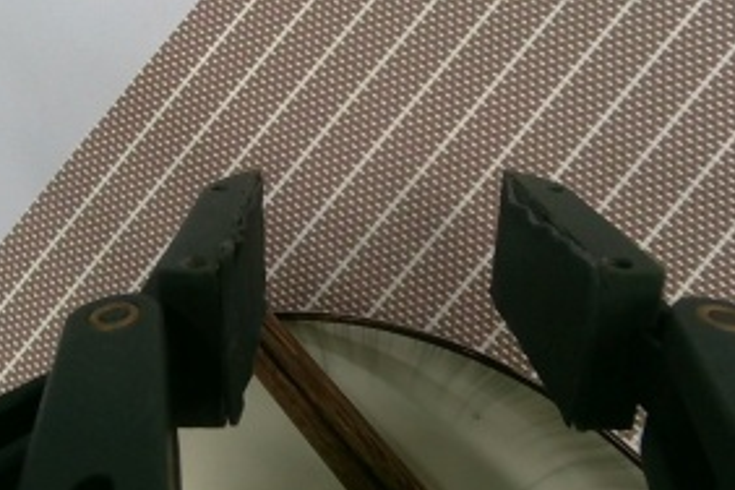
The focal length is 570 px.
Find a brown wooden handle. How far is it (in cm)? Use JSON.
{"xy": [329, 420], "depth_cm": 10.8}
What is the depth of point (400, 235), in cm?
14.1
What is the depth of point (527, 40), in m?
0.141
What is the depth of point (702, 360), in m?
0.060
